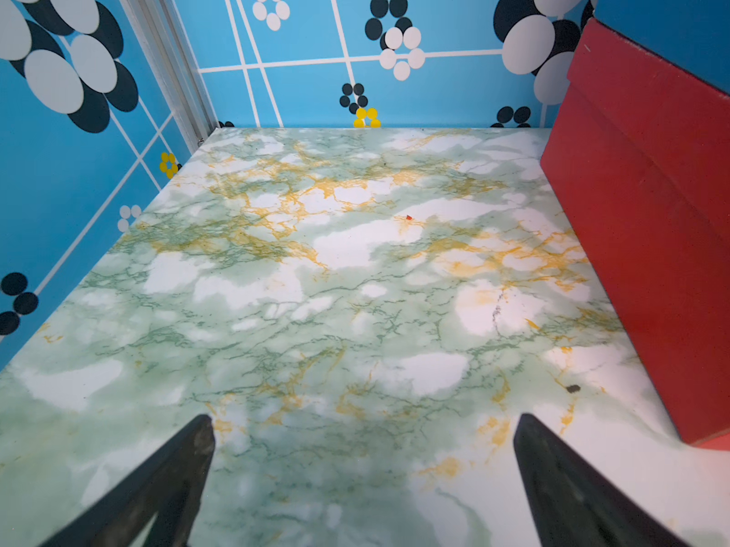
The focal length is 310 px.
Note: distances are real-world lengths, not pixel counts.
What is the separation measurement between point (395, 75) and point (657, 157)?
30.1cm

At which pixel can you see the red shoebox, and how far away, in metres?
(663, 238), 0.172 metres

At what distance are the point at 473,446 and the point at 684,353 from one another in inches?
4.53

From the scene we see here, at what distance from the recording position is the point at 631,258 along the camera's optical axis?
0.196 metres

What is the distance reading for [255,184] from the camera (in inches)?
12.57

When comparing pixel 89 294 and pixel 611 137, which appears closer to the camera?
pixel 611 137

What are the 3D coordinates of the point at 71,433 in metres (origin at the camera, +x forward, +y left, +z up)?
(0.171, 0.163, -0.083)

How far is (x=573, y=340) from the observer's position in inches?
7.73

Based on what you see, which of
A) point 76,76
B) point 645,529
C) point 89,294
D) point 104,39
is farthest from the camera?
point 104,39

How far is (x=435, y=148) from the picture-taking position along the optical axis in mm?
349

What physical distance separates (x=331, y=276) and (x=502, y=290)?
0.407 feet

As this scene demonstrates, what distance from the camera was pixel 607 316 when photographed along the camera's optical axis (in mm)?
206

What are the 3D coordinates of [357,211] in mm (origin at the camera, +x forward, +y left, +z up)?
(283, 7, 55)

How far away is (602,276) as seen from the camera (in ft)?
0.725

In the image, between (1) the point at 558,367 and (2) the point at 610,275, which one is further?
(2) the point at 610,275

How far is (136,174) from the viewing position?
329 millimetres

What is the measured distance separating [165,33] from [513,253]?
0.456m

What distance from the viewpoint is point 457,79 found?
1.243 ft
